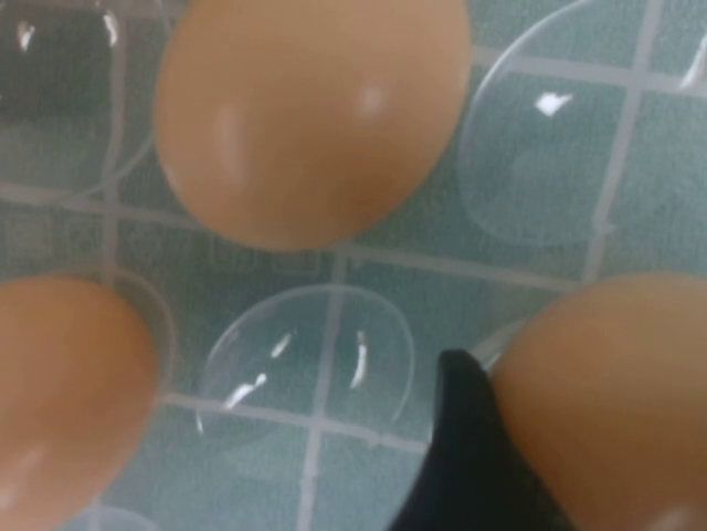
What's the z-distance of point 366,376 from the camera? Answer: 139 mm.
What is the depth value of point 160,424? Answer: Somewhere near 147 mm.
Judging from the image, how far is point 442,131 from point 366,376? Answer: Around 58 mm.
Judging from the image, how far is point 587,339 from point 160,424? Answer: It's about 93 mm.
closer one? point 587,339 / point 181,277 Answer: That would be point 587,339.
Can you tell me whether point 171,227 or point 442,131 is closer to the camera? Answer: Point 442,131, by the look of it.
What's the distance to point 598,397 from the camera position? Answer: Approximately 91 mm.
